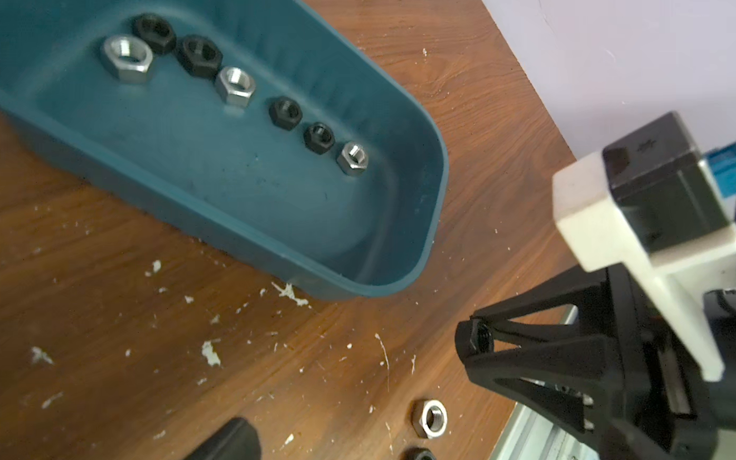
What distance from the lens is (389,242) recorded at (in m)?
0.282

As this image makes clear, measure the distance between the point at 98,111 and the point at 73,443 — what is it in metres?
0.166

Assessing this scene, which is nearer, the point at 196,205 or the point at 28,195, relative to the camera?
the point at 196,205

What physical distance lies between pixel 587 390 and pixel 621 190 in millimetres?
88

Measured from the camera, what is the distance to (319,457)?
0.751 feet

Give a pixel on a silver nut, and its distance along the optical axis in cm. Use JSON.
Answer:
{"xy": [431, 418], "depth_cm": 27.1}

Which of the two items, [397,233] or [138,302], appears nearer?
[138,302]

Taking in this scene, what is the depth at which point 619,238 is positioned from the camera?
10.8 cm

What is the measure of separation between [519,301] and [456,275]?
13.8cm

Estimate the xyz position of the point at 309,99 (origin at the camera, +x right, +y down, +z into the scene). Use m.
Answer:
(-0.046, -0.102, 0.308)

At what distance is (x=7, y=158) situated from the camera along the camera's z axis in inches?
8.36

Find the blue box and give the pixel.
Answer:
(223, 198)

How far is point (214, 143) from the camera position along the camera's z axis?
10.41 inches

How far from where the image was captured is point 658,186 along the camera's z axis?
94 millimetres

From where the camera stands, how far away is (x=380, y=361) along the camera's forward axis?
0.268m

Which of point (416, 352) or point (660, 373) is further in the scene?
point (416, 352)

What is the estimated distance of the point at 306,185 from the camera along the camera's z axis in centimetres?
28.7

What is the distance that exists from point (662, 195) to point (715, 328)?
0.084m

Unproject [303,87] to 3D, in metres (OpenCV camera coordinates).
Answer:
(-0.050, -0.110, 0.304)
